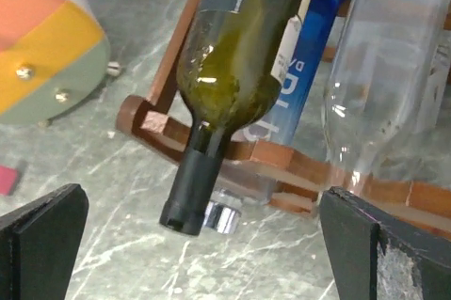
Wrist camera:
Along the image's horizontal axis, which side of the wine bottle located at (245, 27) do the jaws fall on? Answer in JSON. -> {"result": "left"}
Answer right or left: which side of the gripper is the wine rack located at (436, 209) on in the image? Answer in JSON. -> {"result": "right"}
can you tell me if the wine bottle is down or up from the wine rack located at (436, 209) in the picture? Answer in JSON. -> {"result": "up"}
